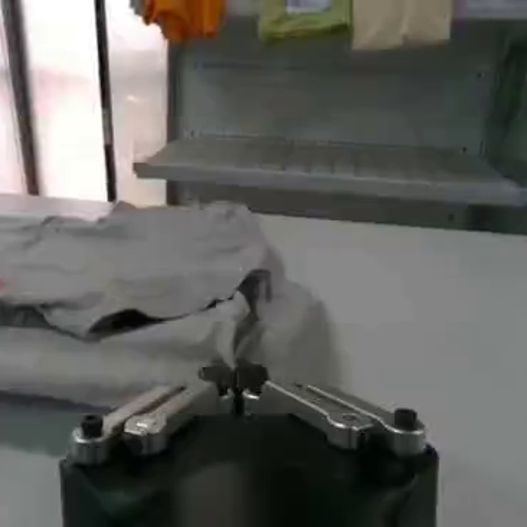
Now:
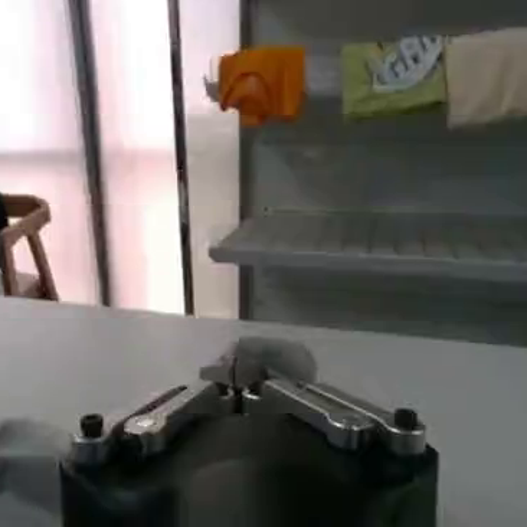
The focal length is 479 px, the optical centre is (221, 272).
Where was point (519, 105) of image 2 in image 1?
[413, 34]
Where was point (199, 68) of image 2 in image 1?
out of view
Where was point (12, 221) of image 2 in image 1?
out of view
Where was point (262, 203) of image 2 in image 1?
[189, 127]
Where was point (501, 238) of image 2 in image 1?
[399, 162]
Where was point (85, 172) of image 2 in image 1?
[11, 91]
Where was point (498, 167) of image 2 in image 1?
[404, 99]
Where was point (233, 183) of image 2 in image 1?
[163, 108]
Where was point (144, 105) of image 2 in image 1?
[72, 22]
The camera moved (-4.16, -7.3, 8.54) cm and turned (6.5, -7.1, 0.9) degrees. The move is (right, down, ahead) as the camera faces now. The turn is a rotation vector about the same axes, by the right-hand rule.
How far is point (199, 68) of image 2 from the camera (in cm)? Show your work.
Match in image 1: out of view, so can't triangulate
Estimated depth ≈ 157.6 cm
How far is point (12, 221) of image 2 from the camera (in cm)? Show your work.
Match in image 1: out of view, so can't triangulate
Estimated depth ≈ 194.6 cm
